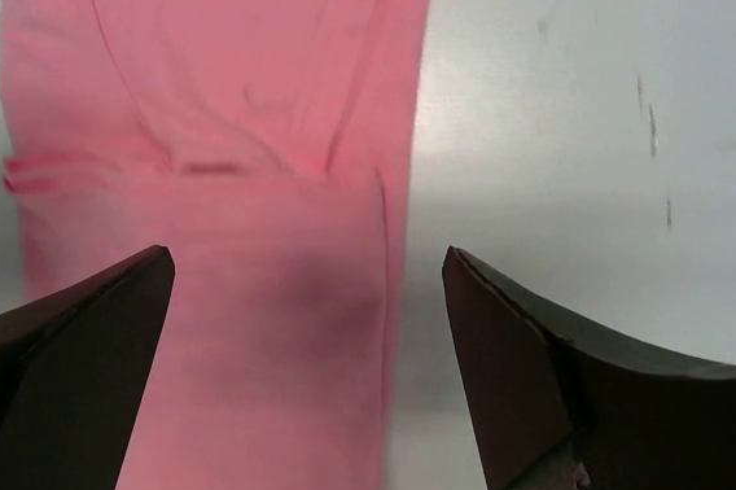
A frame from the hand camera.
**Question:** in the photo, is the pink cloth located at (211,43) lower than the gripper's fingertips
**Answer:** No.

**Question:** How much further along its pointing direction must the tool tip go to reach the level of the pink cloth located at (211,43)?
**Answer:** Still 13.5 centimetres.

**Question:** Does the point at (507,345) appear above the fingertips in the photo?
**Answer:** No.

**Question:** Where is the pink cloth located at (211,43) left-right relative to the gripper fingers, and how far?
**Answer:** Something like 5.1 centimetres left.

